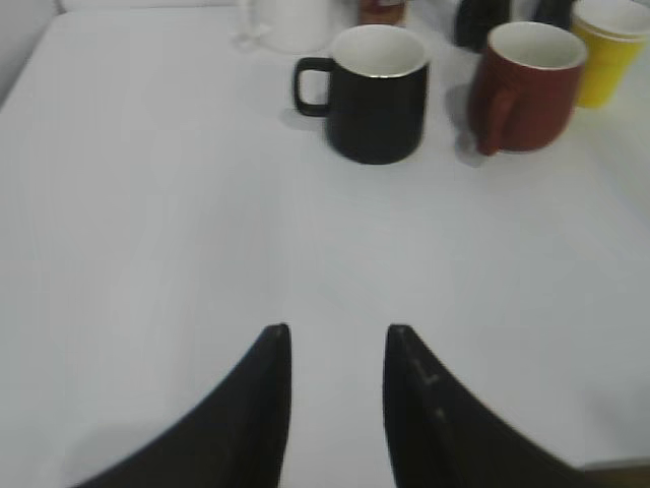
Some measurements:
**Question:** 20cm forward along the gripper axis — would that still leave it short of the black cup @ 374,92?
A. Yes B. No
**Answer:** A

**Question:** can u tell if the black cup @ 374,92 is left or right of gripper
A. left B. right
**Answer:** B

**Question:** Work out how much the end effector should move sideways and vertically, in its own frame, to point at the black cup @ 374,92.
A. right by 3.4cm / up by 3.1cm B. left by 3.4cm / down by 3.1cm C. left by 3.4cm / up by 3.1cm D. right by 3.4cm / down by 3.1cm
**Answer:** A

